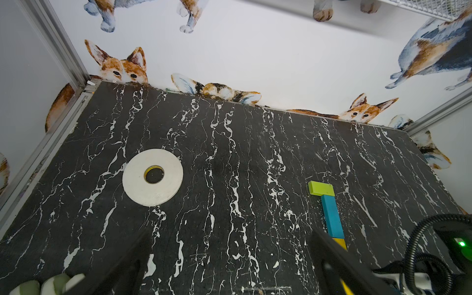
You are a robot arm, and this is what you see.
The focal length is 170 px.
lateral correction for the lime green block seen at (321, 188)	right
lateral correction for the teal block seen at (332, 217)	right
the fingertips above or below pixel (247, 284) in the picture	above
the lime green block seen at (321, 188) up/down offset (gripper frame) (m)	0.192 down
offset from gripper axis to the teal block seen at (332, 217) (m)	0.233 right; 0.223 down
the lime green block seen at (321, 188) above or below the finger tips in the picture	above
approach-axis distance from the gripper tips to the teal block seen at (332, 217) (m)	0.204
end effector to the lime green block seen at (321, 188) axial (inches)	10.2
